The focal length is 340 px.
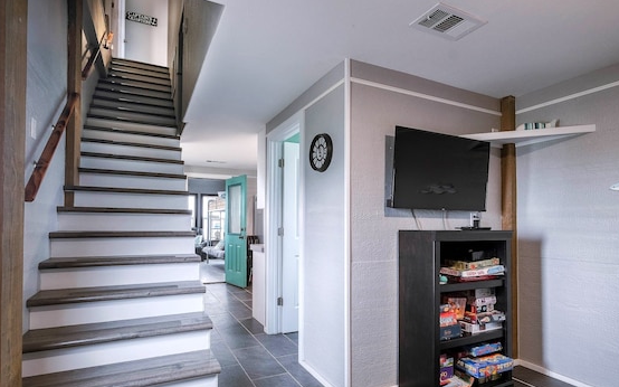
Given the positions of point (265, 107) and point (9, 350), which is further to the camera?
point (265, 107)

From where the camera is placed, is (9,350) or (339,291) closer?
(9,350)

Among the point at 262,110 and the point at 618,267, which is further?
the point at 262,110

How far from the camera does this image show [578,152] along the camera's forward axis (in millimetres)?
2708

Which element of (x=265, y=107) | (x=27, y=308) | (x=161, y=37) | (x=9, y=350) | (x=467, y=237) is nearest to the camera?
(x=9, y=350)

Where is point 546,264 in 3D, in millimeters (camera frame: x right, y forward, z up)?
(1940, 2857, -585)

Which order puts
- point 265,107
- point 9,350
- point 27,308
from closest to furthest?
point 9,350, point 27,308, point 265,107

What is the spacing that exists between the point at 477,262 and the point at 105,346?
8.20 ft

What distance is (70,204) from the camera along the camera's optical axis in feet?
8.68

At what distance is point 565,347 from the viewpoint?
2690 mm

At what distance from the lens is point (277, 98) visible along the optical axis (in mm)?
3141

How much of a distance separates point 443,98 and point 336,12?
1360mm

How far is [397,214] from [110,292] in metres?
2.03

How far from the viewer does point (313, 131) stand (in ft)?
9.30

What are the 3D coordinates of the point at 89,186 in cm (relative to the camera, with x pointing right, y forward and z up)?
(-195, 289, 6)

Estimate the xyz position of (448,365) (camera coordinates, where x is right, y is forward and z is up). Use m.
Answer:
(0.96, 2.36, -1.19)

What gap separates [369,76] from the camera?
8.21 feet

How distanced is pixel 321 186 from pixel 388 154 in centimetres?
56

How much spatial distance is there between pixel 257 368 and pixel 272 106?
2.39m

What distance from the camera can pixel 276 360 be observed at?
2.91 meters

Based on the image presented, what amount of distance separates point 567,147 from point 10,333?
3.73 meters

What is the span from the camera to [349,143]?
7.85 feet

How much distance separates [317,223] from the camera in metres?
2.71
